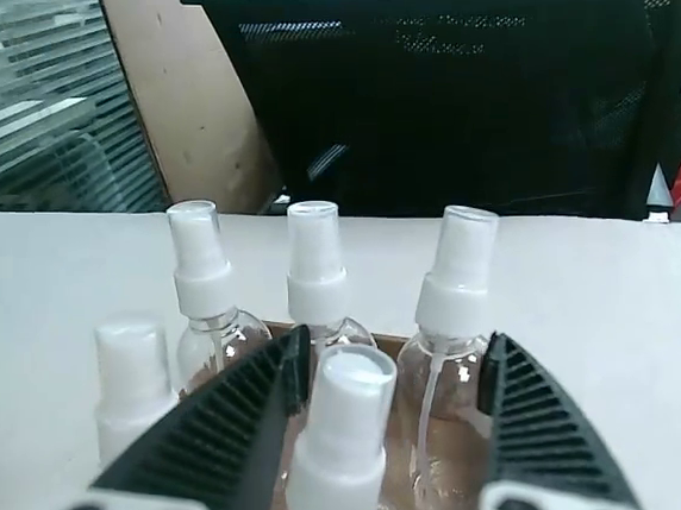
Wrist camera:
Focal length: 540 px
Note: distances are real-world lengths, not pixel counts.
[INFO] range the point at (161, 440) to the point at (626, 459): 25.0 cm
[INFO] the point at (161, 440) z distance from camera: 9.2 cm
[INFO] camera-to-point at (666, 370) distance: 30.4 cm
